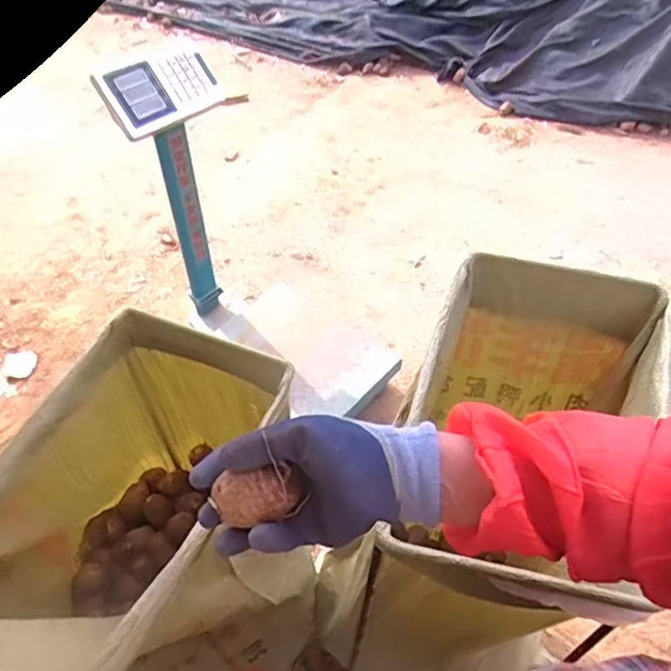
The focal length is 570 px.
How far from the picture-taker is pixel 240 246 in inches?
80.54

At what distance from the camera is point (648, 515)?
0.322 m

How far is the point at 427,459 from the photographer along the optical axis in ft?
1.201

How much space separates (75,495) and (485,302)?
0.630 meters

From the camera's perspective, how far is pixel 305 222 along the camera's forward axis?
214.9cm

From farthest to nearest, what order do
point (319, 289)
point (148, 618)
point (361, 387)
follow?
point (319, 289)
point (361, 387)
point (148, 618)

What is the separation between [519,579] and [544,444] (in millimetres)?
168

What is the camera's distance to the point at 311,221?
2.164 metres

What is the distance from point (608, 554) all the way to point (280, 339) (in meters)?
1.323

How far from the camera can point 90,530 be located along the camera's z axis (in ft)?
3.118

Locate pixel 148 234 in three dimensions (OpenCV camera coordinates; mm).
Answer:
(-678, -367, 2062)

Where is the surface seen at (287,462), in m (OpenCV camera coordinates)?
(-0.031, 0.083, 0.372)

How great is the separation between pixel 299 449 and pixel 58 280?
181.1 centimetres

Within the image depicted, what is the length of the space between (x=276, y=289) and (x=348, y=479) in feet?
5.038

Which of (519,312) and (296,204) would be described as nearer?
(519,312)

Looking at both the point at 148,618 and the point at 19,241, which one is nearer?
the point at 148,618

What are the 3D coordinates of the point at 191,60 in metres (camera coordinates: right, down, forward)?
(-0.320, -0.610, 1.260)

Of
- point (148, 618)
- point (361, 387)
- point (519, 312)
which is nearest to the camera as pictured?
point (148, 618)

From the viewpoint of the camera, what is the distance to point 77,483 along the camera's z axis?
2.604 ft

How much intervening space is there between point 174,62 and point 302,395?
0.819 m

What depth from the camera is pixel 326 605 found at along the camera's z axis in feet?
3.459

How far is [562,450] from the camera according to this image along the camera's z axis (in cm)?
35.0

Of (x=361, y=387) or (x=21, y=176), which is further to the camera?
(x=21, y=176)
